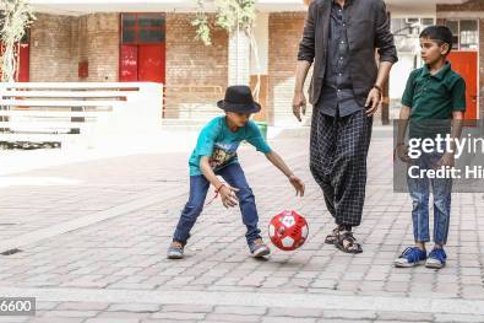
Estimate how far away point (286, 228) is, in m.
6.125
